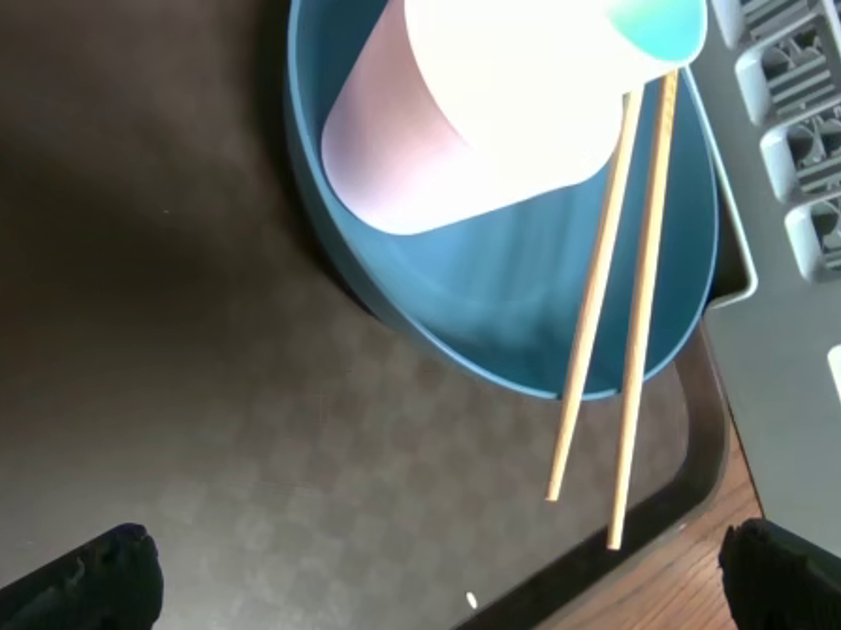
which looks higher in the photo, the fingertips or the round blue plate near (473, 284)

the round blue plate near (473, 284)

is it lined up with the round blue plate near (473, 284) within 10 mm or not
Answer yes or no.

no

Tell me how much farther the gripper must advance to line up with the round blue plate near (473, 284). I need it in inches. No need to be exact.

7 in

